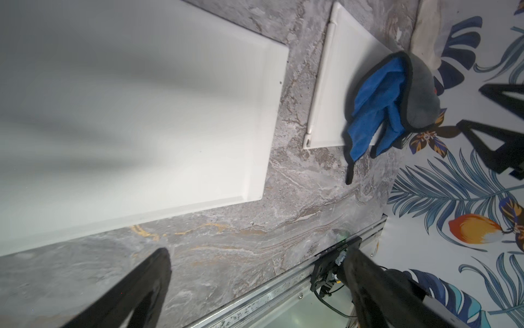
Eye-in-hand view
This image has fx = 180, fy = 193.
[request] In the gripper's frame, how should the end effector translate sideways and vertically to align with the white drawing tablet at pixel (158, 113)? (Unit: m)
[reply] You'd move 0.072 m to the left and 0.055 m up.
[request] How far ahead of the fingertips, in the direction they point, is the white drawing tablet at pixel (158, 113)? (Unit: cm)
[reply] 6.9 cm in the pointing direction.
